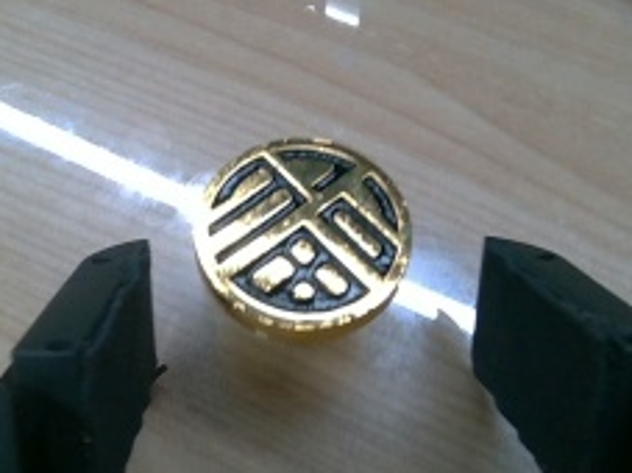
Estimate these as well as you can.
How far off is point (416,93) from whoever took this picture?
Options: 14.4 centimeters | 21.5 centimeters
14.4 centimeters
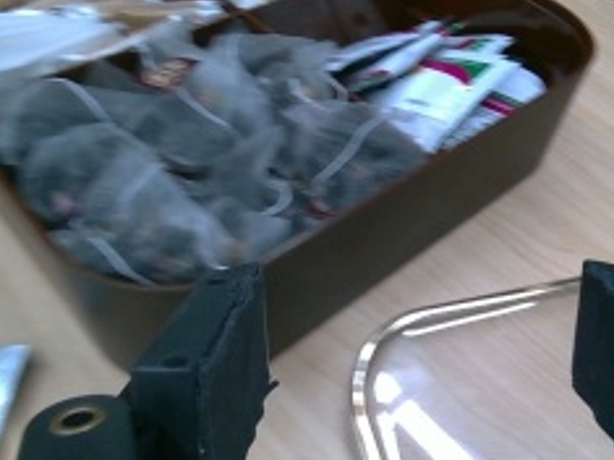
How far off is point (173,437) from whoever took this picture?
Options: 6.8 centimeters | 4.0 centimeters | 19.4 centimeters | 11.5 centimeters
6.8 centimeters
